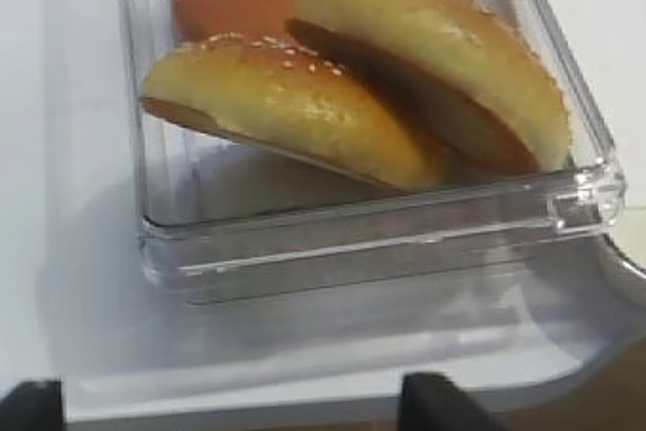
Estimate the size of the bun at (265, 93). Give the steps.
Actual size ~ 8.2 cm
Edge pixels: (158, 62), (443, 146)
Apparent size = sqrt((443 - 158)**2 + (146 - 62)**2) = 297 px
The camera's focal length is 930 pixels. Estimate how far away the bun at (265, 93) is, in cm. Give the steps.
Distance from the camera = focal length * actual size / apparent size = 930 * 8.2 / 297 = 25.7 cm
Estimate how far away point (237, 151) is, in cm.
30.0
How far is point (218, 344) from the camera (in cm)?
29.2
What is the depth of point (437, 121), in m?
0.256
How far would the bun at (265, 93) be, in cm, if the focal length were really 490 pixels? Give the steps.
Distance from the camera = focal length * actual size / apparent size = 490 * 8.2 / 297 = 13.5 cm
